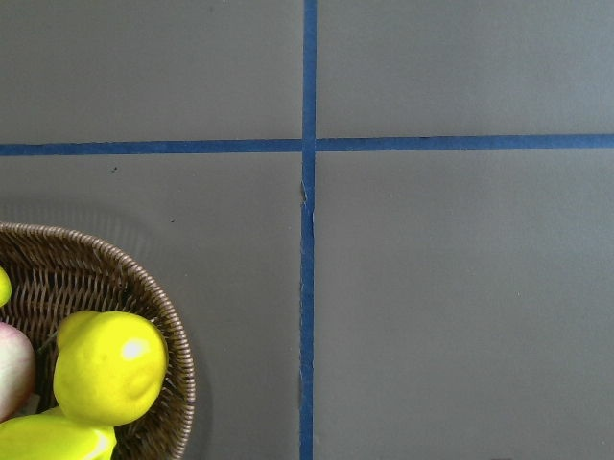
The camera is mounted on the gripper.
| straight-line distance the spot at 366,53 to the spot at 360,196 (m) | 0.111 |
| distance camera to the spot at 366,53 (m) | 0.340 |
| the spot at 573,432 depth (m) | 0.328 |
